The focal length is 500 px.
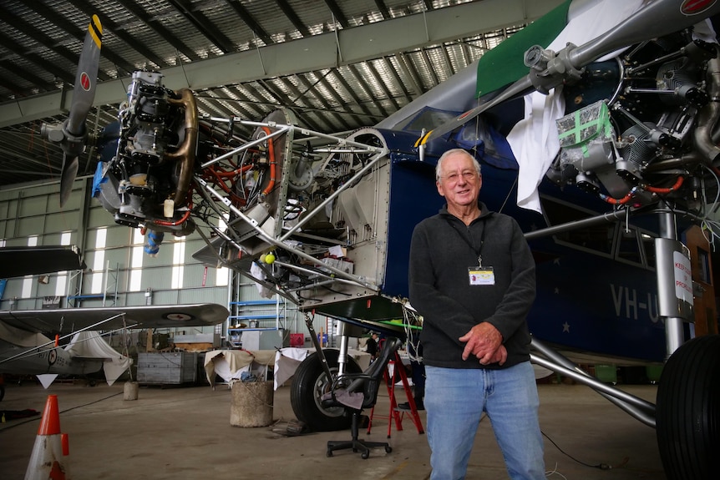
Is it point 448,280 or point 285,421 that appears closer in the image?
point 448,280

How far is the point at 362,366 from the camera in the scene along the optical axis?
13.3 m

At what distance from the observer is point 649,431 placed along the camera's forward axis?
649cm

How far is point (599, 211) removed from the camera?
5.16 m

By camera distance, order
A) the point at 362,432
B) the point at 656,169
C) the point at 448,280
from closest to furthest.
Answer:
the point at 448,280, the point at 656,169, the point at 362,432

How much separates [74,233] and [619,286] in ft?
84.9

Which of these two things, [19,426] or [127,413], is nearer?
[19,426]

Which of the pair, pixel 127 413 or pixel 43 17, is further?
pixel 43 17

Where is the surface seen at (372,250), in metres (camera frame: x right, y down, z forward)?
(0.11, 0.08, 4.23)

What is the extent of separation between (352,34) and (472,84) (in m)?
6.60

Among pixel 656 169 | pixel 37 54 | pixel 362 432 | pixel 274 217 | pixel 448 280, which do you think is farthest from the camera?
pixel 37 54

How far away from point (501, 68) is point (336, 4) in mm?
7408

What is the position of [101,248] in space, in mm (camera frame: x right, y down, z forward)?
(-12691, 410, 24766)

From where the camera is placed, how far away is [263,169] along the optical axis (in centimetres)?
430

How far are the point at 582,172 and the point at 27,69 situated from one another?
567 inches

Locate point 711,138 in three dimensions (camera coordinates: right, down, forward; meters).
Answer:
(2.15, -0.62, 3.09)

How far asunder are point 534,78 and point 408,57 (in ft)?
32.3

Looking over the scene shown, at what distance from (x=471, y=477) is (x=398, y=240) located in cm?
189

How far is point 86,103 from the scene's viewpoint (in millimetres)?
4105

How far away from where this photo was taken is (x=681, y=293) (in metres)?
3.18

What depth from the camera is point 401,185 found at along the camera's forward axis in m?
4.21

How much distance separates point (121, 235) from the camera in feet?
80.4

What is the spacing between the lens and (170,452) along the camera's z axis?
486 cm
